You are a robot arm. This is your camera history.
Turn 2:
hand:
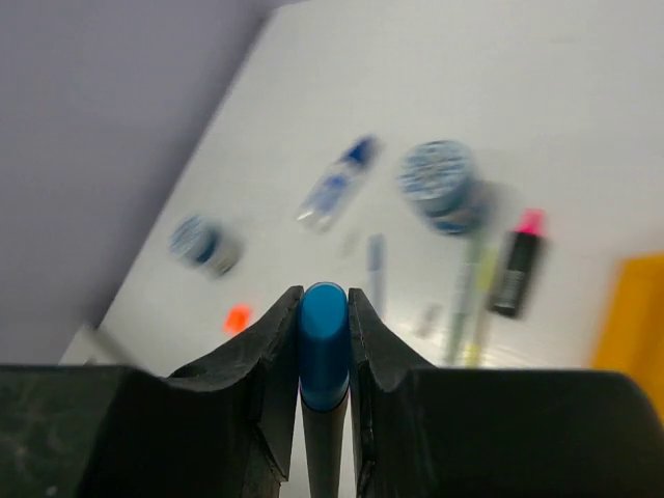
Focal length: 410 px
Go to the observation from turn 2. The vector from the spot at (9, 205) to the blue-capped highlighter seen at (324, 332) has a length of 71.3 cm.
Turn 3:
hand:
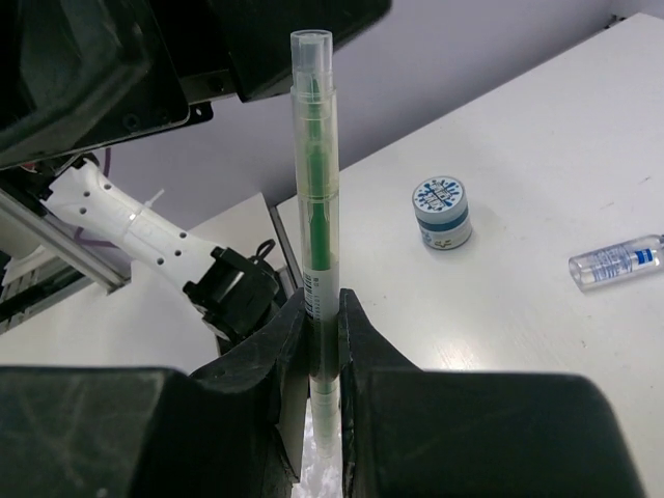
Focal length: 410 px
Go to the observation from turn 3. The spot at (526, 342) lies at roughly 41.4 cm from the camera.
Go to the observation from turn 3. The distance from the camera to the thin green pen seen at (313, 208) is 9.6 cm.
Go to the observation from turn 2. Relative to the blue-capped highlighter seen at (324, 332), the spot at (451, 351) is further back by 25.8 cm.
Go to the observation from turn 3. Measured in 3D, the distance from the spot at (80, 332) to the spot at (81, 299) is 8.1 cm.
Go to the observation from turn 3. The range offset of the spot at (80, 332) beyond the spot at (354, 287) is 13.8 cm.
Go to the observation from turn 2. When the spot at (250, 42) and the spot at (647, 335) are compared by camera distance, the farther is the spot at (250, 42).
